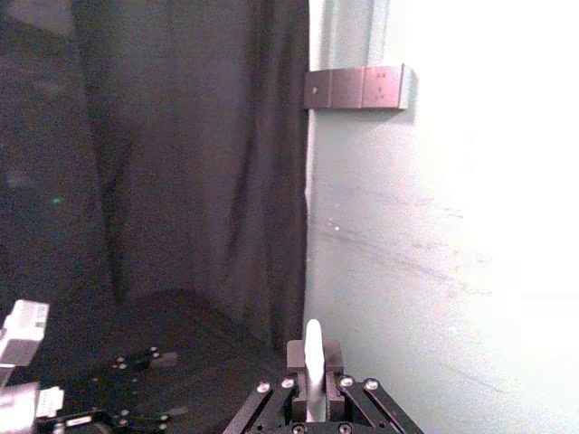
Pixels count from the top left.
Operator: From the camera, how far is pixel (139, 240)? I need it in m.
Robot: Its depth is about 0.852 metres.
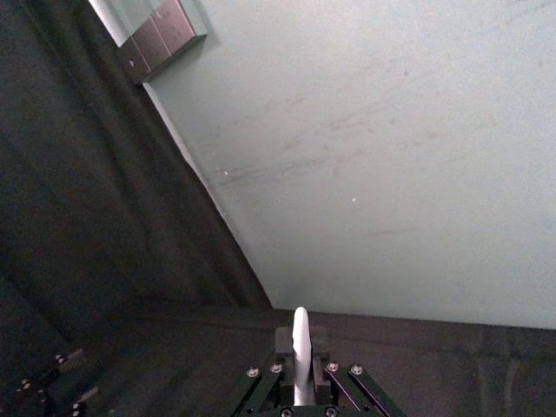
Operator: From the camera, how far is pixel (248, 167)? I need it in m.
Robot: Its depth is about 0.861 metres.
